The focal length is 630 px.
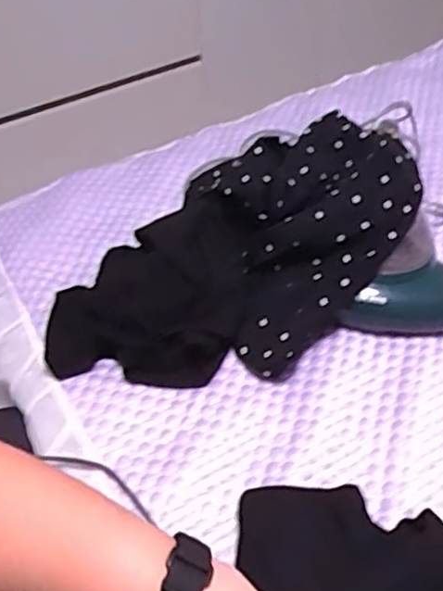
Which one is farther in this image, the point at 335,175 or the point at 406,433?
the point at 335,175

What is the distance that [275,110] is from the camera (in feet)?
3.43

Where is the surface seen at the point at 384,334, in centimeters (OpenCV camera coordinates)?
(19.0, 4.6, 73.4)

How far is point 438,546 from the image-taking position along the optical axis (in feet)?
1.77

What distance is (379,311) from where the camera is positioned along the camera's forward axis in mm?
721

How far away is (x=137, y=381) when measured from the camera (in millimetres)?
697

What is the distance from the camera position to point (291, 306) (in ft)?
2.30

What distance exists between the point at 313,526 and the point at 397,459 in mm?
118

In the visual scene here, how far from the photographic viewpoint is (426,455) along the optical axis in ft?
2.07

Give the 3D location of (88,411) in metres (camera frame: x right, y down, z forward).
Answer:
(-0.143, 0.124, 0.683)

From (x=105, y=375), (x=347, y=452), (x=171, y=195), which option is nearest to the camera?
(x=347, y=452)

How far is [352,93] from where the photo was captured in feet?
3.49

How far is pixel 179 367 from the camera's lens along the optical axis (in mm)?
695

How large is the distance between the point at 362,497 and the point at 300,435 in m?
0.09

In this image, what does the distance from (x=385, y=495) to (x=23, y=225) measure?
622mm

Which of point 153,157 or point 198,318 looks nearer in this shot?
point 198,318

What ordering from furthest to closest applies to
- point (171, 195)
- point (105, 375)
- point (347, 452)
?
1. point (171, 195)
2. point (105, 375)
3. point (347, 452)

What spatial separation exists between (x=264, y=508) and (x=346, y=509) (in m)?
0.07

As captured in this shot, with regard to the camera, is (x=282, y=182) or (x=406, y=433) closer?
(x=406, y=433)

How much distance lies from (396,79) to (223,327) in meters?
0.63

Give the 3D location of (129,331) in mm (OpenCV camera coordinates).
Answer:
(-103, 39, 705)

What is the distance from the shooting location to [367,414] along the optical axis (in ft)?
2.19

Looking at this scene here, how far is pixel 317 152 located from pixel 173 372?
0.30 m
